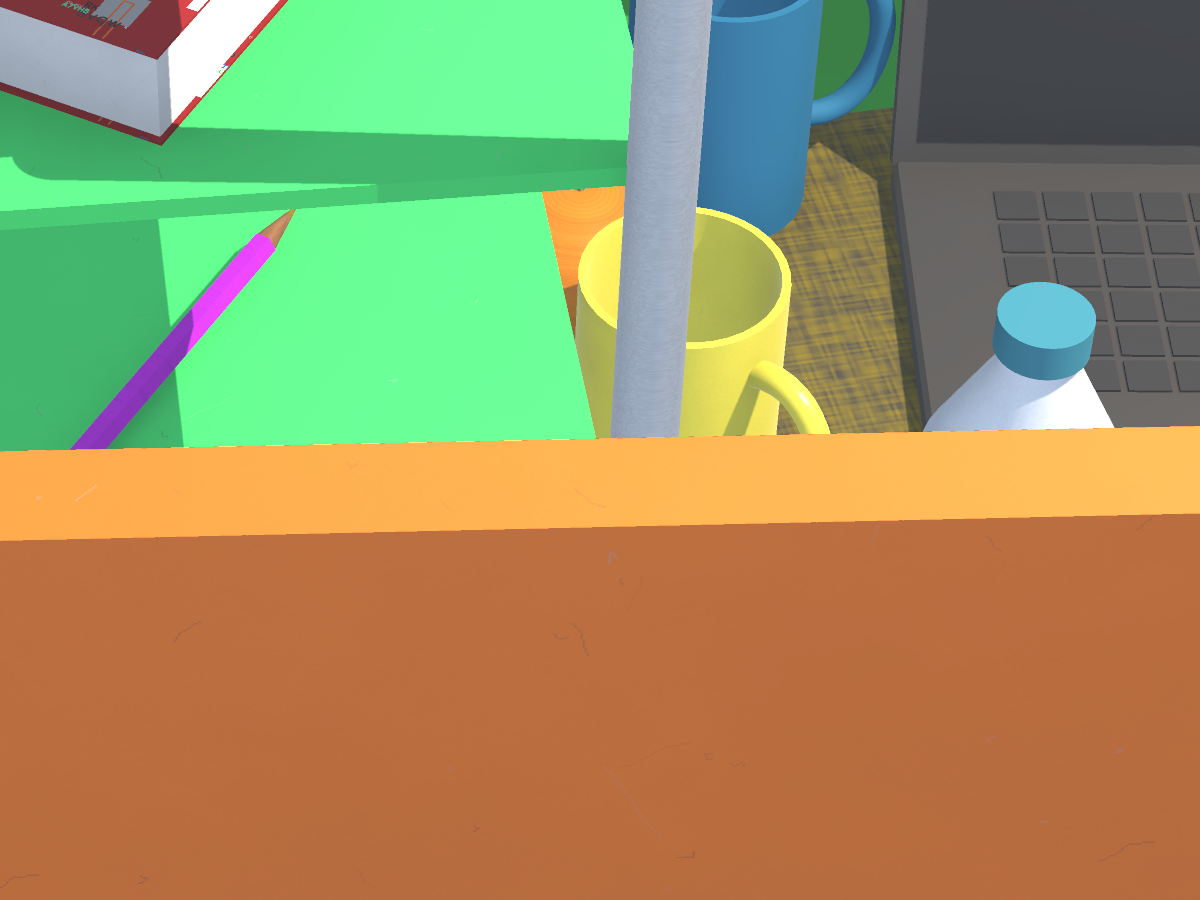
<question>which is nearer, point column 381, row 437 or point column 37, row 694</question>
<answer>point column 37, row 694</answer>
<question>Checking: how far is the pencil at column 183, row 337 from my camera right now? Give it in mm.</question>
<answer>1170 mm</answer>
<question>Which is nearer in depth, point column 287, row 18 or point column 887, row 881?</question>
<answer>point column 887, row 881</answer>
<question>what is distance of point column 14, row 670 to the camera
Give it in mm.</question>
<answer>626 mm</answer>
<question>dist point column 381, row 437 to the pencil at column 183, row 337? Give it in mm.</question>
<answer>69 mm</answer>
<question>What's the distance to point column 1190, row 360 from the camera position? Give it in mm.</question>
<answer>1429 mm</answer>
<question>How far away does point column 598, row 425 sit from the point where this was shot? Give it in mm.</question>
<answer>1328 mm</answer>
